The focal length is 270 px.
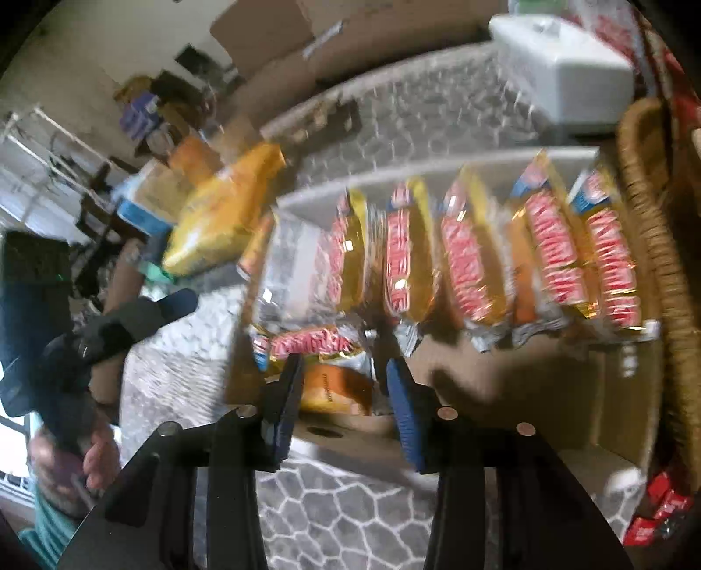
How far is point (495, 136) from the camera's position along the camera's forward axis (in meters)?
0.205

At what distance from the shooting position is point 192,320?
35.2cm

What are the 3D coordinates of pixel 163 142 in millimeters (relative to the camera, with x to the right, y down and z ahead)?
(-1228, -1010, 1308)

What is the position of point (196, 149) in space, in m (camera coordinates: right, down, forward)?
(-0.240, -0.232, 0.346)

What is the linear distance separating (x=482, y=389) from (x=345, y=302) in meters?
0.101

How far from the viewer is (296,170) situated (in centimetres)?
35.1

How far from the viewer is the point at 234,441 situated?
0.063 metres

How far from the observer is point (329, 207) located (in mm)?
207

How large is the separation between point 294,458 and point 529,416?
0.180 m

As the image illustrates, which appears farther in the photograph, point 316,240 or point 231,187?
point 231,187

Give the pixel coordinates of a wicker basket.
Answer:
(658, 262)

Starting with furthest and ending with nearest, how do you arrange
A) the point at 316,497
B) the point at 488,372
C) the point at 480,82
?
the point at 480,82 > the point at 316,497 > the point at 488,372

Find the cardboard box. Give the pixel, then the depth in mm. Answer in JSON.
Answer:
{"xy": [503, 394], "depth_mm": 135}

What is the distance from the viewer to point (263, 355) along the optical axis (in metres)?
0.172

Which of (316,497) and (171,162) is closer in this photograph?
(316,497)

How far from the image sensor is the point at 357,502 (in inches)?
5.98

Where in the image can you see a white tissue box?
(565, 74)

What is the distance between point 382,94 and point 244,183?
0.254 metres

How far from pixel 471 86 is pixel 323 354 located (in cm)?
36.4

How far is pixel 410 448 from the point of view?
7.3 cm
